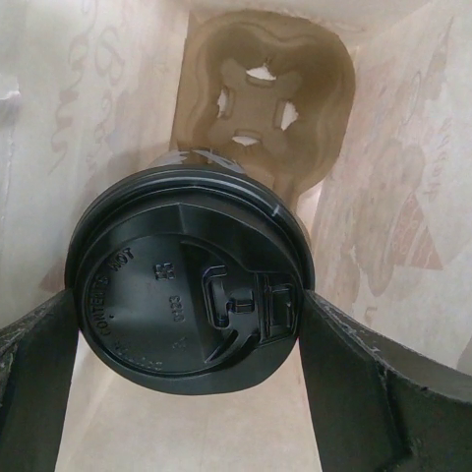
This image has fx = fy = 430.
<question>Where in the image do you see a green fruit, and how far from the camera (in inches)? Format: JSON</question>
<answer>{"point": null, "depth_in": null}</answer>
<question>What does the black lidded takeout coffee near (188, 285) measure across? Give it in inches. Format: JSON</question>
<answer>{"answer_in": 3}</answer>
